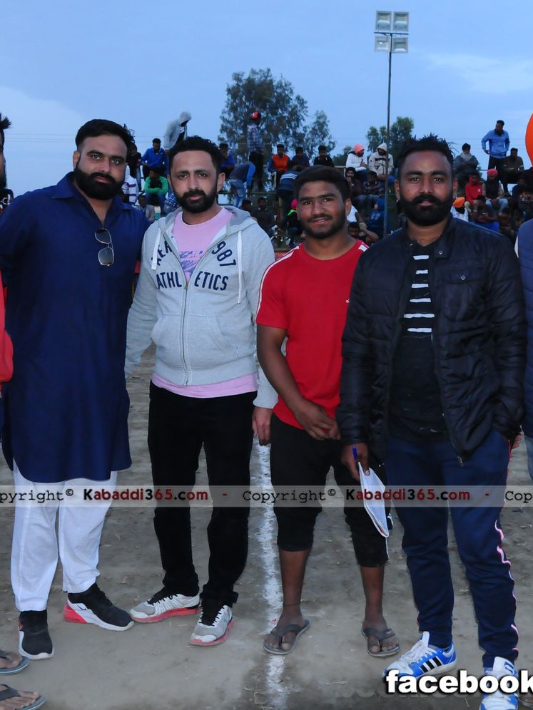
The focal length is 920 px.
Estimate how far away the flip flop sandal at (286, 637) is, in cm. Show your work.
Edge pixels: (304, 619), (276, 655)
Physical size ≈ 16.1 cm
Apparent size = √((304 − 276)² + (655 − 619)²) = 46 px
Distance from the camera = focal length × physical size ÷ apparent size = 920 × 16.1 ÷ 46 = 322.0 cm
